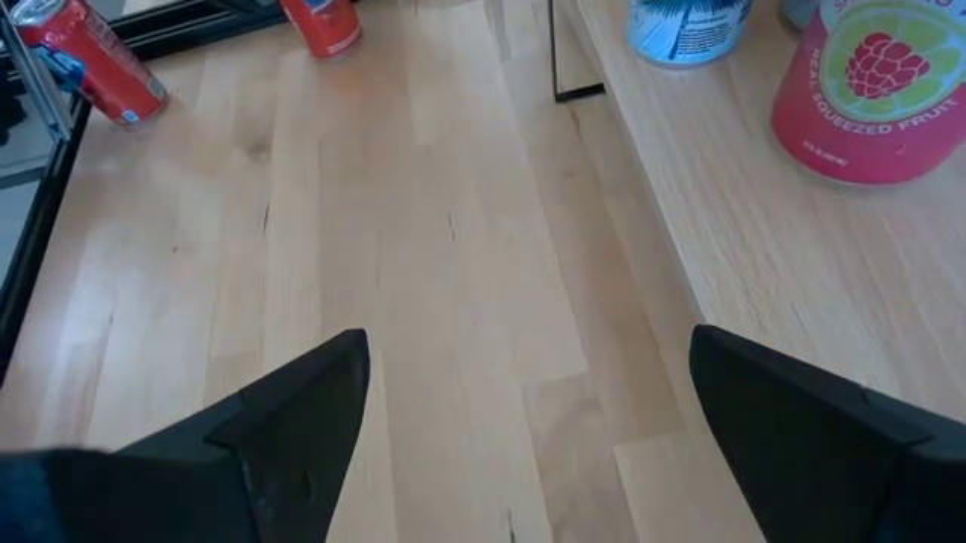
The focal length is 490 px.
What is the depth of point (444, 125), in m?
0.447
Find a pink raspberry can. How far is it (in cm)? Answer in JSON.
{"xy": [868, 91], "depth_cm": 16.1}
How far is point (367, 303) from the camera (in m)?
0.375
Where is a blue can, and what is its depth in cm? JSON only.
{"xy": [687, 32], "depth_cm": 22.4}
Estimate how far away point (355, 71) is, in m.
0.505
